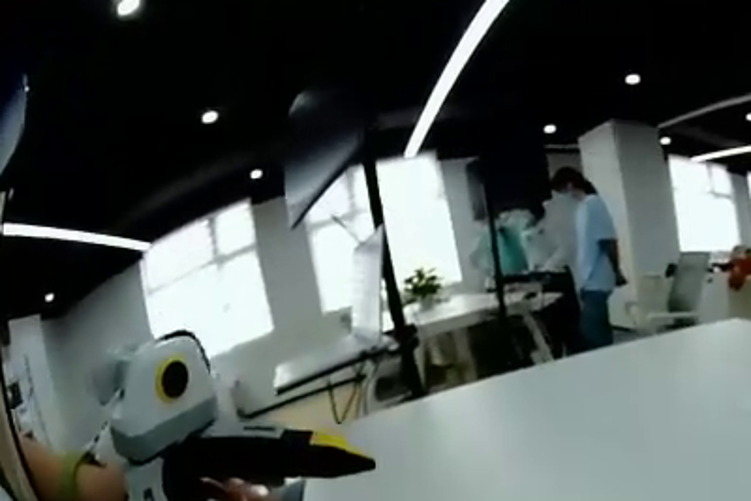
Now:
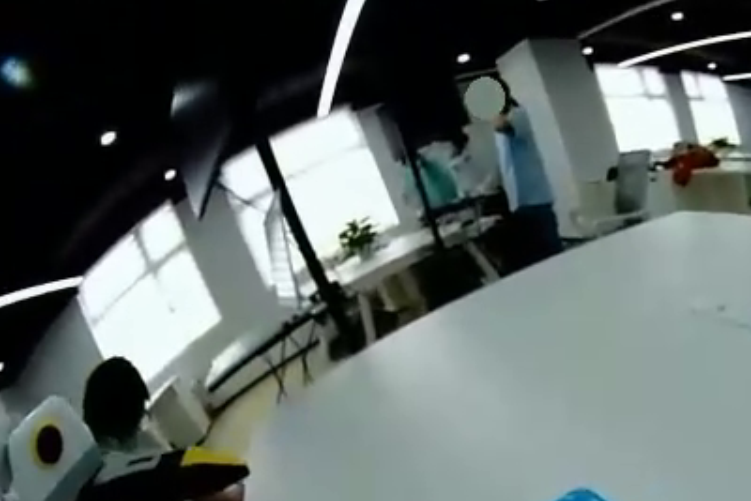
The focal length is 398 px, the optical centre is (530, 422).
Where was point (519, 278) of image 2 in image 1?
[581, 358]
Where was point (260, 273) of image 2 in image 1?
[320, 295]
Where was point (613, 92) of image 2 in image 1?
[682, 187]
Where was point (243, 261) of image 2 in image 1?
[306, 279]
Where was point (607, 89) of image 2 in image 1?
[677, 182]
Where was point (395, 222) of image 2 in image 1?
[458, 279]
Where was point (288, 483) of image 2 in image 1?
[352, 496]
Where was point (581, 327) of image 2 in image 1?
[641, 413]
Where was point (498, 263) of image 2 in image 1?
[550, 340]
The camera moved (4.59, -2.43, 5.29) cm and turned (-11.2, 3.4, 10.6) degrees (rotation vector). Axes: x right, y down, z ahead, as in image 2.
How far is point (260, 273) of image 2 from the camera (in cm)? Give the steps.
In image 1: (320, 295)
Lens distortion: too large to triangulate
Estimated depth ≈ 314.6 cm
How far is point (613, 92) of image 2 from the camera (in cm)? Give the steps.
In image 1: (682, 187)
Lens distortion: too large to triangulate
Estimated depth ≈ 360.8 cm
